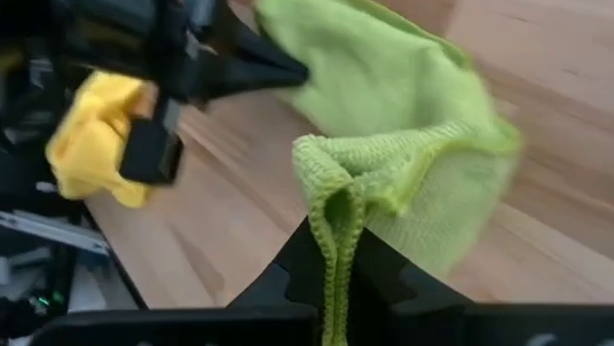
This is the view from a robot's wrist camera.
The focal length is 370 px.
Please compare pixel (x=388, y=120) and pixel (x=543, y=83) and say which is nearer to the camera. pixel (x=543, y=83)
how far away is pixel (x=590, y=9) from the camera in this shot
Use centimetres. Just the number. 15.8
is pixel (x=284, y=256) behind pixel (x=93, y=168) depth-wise no
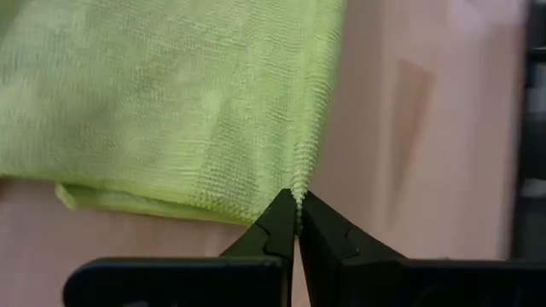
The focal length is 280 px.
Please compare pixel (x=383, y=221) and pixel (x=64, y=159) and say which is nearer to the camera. pixel (x=64, y=159)
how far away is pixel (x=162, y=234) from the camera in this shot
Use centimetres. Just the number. 13.0
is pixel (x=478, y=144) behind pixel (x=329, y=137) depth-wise yes
